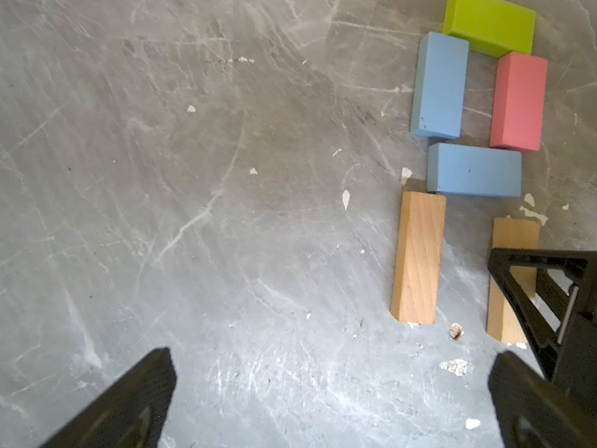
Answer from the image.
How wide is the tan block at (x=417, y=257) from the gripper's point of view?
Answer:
The tan block at (x=417, y=257): about 0.028 meters.
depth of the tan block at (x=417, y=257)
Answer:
Around 0.203 meters.
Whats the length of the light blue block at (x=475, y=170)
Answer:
I make the light blue block at (x=475, y=170) about 0.064 meters.
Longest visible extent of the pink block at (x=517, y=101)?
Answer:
I'd say 0.061 meters.
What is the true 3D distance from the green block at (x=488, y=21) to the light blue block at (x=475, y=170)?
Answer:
Just about 0.094 meters.
